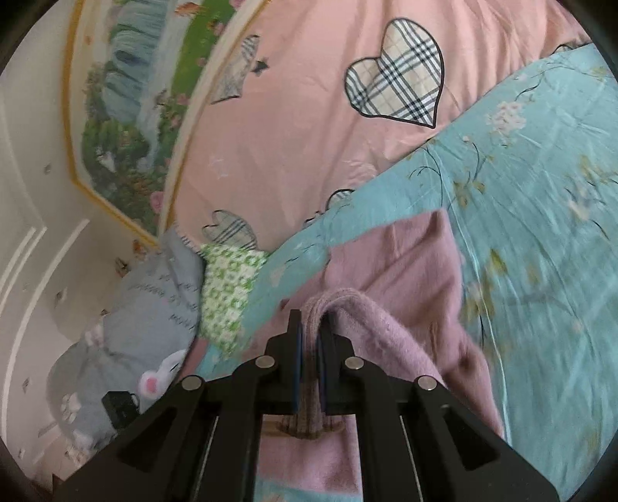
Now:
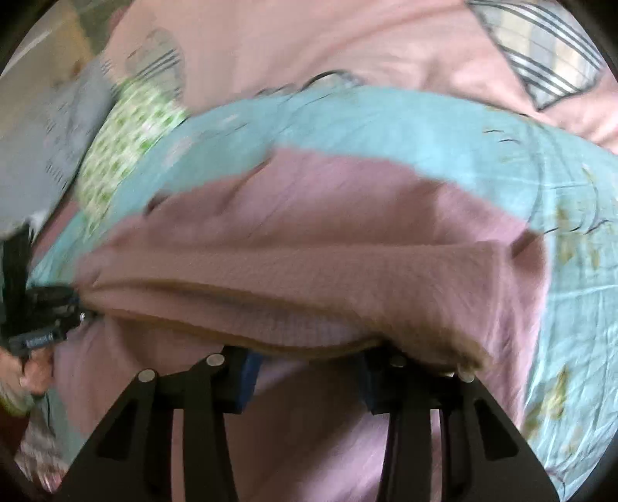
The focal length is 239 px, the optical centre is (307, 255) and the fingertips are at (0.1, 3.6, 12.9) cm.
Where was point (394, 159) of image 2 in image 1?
[377, 225]
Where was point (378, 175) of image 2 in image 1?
[373, 238]
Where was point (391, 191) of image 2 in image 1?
[379, 241]
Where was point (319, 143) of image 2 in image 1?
[347, 237]
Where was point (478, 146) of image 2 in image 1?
[408, 188]
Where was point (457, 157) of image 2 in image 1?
[401, 203]
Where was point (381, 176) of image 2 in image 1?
[374, 237]
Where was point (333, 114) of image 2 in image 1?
[346, 217]
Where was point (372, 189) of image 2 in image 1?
[373, 246]
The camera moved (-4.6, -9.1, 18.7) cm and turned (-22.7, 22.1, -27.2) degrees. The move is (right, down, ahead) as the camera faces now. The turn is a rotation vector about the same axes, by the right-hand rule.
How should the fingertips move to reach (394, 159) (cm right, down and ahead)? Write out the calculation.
In image 1: (377, 225)
Lens distortion: large, but it has little effect on this depth
Corrected for the turn = (377, 225) rotated by (22.7, -22.1, 27.2) degrees = (317, 143)
Disparity in x = 317 - 394 = -77 px
Pixels from centre = 317 - 307 = 10 px
Depth = (focal length * move right - pixels from centre * move ahead) / disparity = (239 * (-4.6) - 10 * 18.7) / (-77) = (-1099.4 - 187) / (-77) = -1286.4 / (-77) = 16.7 cm
Right of the camera ~ 6.8 cm
Down from the camera ~ -7.5 cm
From the fingertips = (right, down, depth) - fingertips = (6.8, -7.5, 16.7) - (0.1, 3.6, 12.9) = (6.7, -11.1, 3.8) cm
Between the fingers? no
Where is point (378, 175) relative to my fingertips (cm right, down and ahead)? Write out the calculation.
In image 1: (373, 238)
Lens distortion: small
Corrected for the turn = (373, 238) rotated by (22.7, -22.1, 27.2) degrees = (307, 153)
Disparity in x = 307 - 378 = -71 px
Pixels from centre = 307 - 307 = 0 px
Depth = (focal length * move right - pixels from centre * move ahead) / disparity = (239 * (-4.6) - 0 * 18.7) / (-71) = (-1099.4 - 0) / (-71) = -1099.4 / (-71) = 15.5 cm
Right of the camera ~ 4.9 cm
Down from the camera ~ -5.5 cm
From the fingertips = (right, down, depth) - fingertips = (4.9, -5.5, 15.5) - (0.1, 3.6, 12.9) = (4.8, -9.1, 2.6) cm
Between the fingers? no
